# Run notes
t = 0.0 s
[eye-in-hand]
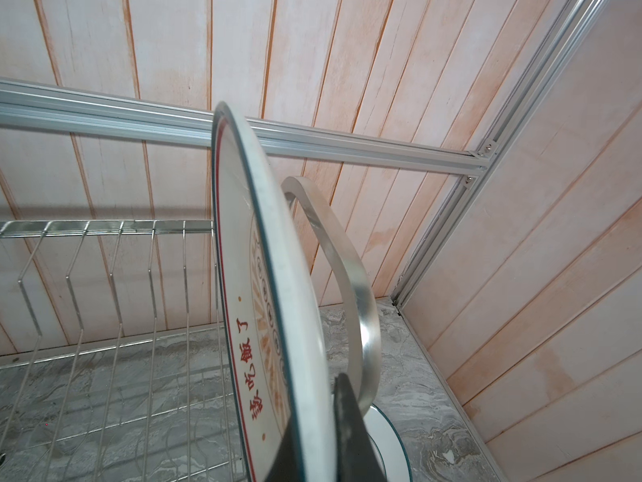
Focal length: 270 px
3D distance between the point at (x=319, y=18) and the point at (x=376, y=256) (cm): 44.6
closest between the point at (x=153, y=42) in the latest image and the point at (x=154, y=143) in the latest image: point at (x=153, y=42) in the latest image
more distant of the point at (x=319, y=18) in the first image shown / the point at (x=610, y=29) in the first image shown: point at (x=610, y=29) in the first image shown
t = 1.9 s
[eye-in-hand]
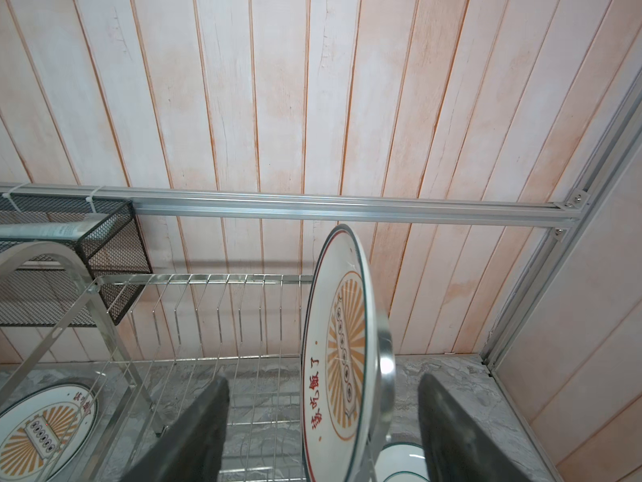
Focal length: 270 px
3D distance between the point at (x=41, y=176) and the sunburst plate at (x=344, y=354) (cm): 52.8
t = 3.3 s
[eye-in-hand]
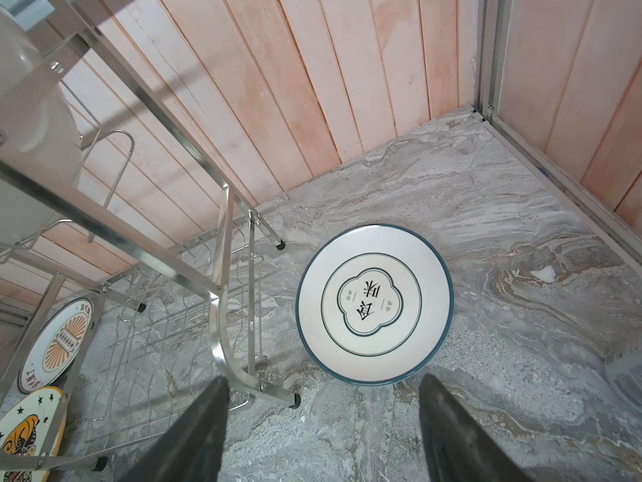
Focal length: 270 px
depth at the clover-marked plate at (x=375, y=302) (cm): 35.6
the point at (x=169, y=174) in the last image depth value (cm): 52.2
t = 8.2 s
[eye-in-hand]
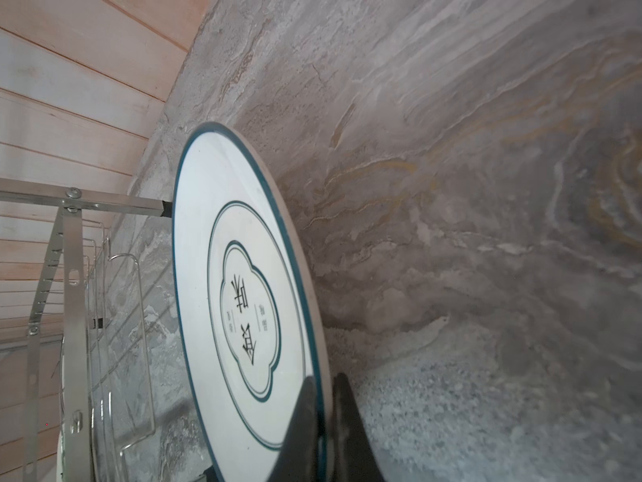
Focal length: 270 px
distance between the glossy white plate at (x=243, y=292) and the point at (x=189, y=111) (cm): 20.9
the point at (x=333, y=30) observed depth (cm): 15.5
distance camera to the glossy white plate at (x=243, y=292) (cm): 16.3
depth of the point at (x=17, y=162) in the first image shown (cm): 30.1
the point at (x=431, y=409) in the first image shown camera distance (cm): 53.0
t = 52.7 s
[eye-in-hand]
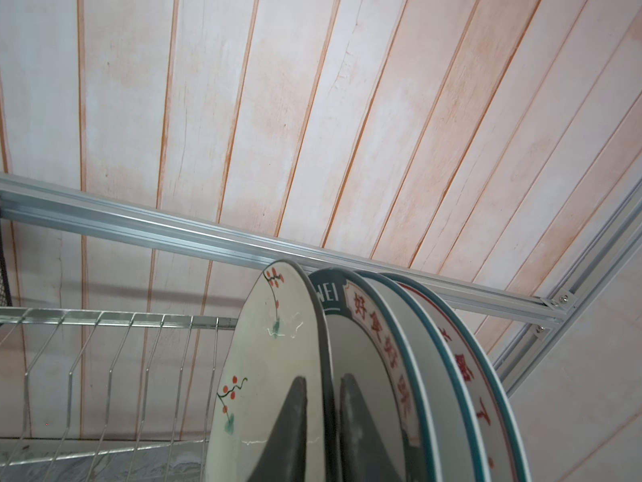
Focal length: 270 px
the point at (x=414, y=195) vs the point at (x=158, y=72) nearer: point at (x=158, y=72)
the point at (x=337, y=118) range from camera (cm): 30.9
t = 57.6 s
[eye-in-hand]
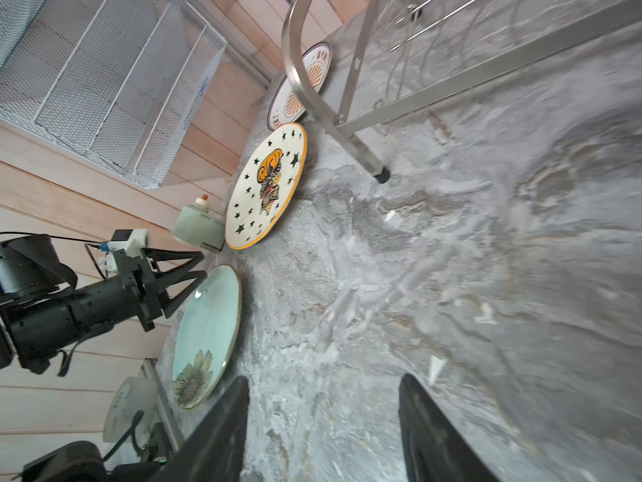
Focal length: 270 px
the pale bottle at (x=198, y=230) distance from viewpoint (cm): 50.4
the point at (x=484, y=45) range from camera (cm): 25.8
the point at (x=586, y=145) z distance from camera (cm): 17.3
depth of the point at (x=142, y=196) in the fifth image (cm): 31.2
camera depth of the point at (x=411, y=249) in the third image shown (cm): 36.2
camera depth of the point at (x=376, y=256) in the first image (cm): 63.6
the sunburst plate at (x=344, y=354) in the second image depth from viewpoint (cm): 23.1
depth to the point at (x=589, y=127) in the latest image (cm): 17.5
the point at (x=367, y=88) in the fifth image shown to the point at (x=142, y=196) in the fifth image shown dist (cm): 28.3
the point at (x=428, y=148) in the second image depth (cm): 44.1
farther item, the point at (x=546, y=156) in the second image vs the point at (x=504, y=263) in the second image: point at (x=504, y=263) in the second image
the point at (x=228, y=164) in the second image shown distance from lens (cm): 43.7
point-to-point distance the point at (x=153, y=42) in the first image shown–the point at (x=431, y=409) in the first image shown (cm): 68.7
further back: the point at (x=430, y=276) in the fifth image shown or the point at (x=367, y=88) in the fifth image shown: point at (x=430, y=276) in the fifth image shown
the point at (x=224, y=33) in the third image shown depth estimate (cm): 38.1
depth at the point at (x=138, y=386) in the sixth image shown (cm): 50.4
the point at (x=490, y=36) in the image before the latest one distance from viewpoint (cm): 29.5
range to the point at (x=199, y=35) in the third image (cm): 37.9
